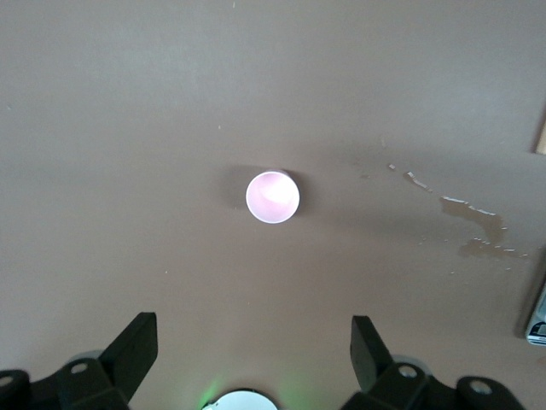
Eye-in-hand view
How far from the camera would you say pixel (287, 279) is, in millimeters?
Somewhere near 611 mm.
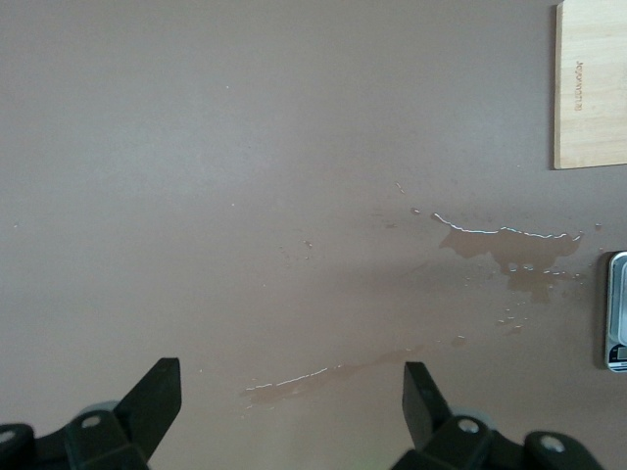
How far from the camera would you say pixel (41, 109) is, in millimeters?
Somewhere near 567 mm.
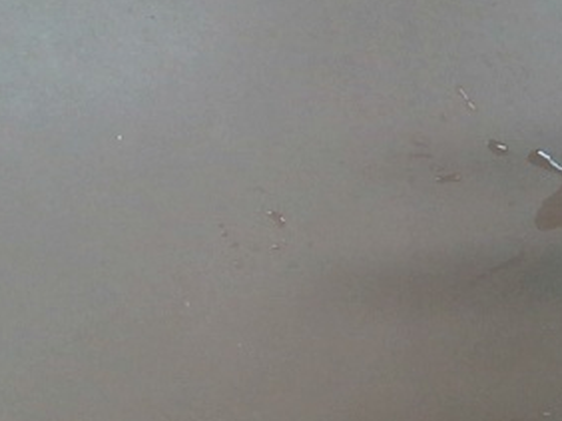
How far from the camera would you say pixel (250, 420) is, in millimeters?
Somewhere near 623 mm.
